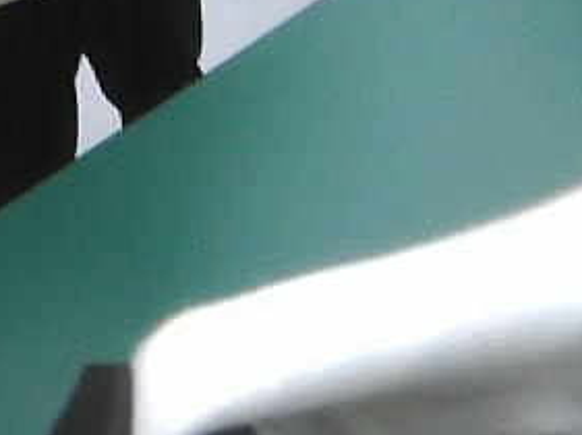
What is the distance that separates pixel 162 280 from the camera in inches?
25.52

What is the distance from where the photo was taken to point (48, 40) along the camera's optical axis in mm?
926

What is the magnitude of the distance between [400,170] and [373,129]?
0.042 metres

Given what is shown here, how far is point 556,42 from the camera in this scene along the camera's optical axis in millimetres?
743

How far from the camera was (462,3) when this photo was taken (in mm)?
778

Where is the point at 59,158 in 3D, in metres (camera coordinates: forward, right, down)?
(1.050, -0.242, -0.061)

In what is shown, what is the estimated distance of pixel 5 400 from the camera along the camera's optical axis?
0.603 metres

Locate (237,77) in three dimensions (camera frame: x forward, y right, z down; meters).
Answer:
(0.757, -0.039, -0.104)

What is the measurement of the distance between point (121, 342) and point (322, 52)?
0.904ft

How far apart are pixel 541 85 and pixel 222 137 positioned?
0.710ft

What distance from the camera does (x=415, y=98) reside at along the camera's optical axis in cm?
72.4

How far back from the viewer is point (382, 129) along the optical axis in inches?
27.93

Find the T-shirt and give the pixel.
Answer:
(531,322)

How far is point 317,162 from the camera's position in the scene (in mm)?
697
